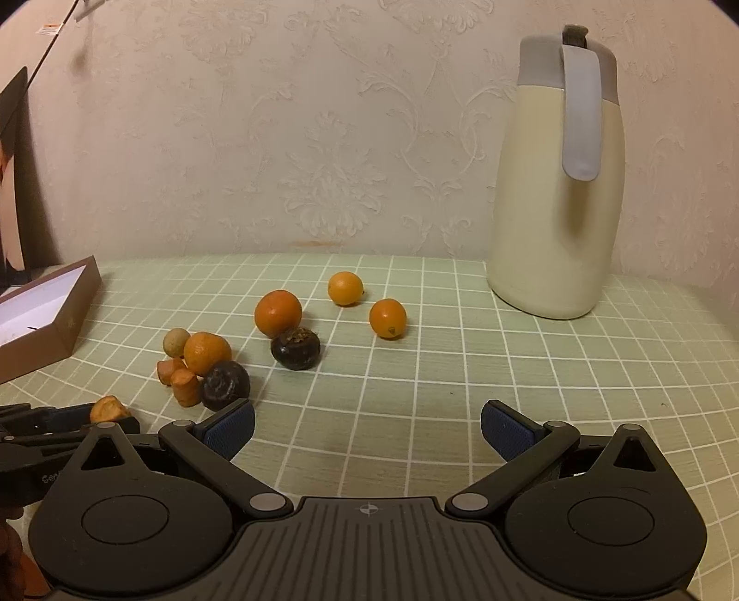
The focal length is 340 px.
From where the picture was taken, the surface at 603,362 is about 25 cm away.
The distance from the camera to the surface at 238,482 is 6 cm.
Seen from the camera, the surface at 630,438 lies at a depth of 7 cm.
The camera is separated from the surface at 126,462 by 6 cm.
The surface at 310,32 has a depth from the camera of 30 cm.
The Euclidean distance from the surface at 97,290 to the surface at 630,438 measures 59 cm.
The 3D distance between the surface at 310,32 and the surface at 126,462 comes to 44 cm.
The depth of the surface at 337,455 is 20 cm.
